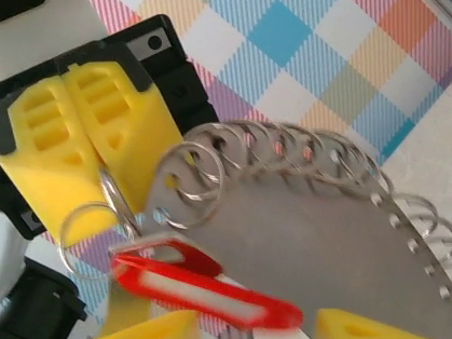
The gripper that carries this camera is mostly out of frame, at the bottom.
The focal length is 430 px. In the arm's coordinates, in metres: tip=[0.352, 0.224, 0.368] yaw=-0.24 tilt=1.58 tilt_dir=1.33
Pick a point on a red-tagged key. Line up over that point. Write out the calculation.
Red-tagged key: pixel (136, 278)
Where the gripper would land: below the picture
Error right in the picture ≈ -0.018 m
Error up in the picture ≈ 0.016 m
Picture right, in the arm's axes = (cos(yaw), sin(yaw)) = (cos(-0.24), sin(-0.24)) = (0.971, -0.238)
Picture up, in the arm's axes = (-sin(yaw), cos(yaw)) = (0.238, 0.971)
Move = error right × picture right + error up × picture up = -0.018 × (0.971, -0.238) + 0.016 × (0.238, 0.971) = (-0.014, 0.020) m
Goal = tip + move = (0.352, 0.224) + (-0.014, 0.020) = (0.338, 0.244) m
Distance to move = √((-0.014)² + 0.020²) = 0.024 m
Lined up to begin with (within 0.02 m)? 0.024 ≥ 0.02, so no
